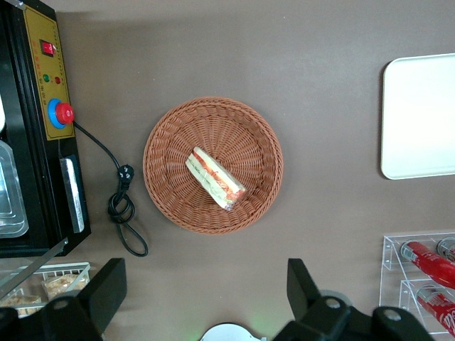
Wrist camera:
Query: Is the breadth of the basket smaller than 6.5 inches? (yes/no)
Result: no
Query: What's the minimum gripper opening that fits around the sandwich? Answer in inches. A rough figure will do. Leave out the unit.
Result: 2
